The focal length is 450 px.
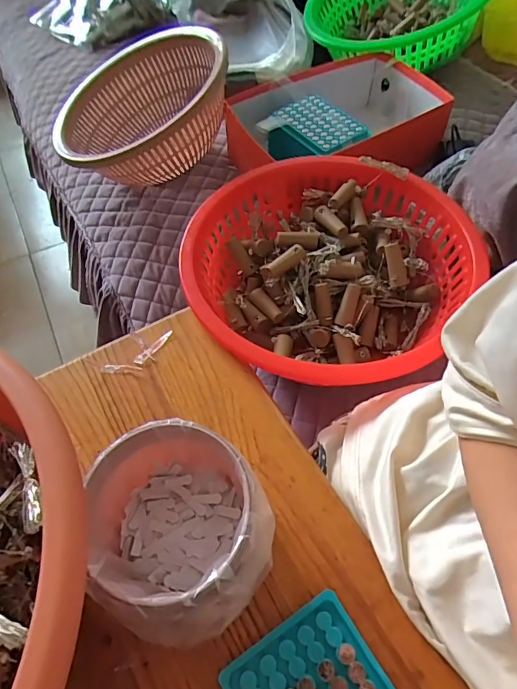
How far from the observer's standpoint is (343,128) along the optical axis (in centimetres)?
64.8

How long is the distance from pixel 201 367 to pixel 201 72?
21.15 inches

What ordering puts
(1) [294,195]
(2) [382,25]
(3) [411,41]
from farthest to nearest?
(2) [382,25] → (3) [411,41] → (1) [294,195]

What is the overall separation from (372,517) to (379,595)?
0.176 ft

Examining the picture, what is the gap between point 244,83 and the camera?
82.8cm

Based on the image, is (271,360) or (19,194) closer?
(271,360)

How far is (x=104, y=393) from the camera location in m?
0.43

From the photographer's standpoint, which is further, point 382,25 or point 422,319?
point 382,25

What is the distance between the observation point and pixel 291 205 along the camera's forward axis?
24.10 inches

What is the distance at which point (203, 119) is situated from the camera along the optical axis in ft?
2.00

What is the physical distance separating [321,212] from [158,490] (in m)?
0.39

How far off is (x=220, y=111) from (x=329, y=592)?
2.127ft

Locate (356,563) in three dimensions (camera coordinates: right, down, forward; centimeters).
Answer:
(7.5, 16.8, 34.5)

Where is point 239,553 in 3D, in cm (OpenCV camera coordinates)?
(-1.2, 12.7, 27.4)

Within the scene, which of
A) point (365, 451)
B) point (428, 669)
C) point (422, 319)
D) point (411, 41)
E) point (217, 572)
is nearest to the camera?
point (217, 572)

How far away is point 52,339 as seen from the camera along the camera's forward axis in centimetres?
114.6

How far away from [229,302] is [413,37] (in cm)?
55.0

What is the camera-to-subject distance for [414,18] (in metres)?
0.79

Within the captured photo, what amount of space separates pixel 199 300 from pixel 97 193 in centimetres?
40.6

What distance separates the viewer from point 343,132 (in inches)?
25.47

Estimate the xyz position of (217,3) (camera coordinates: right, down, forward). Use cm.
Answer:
(-8.7, -72.8, 96.2)

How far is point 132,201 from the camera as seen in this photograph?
717 millimetres
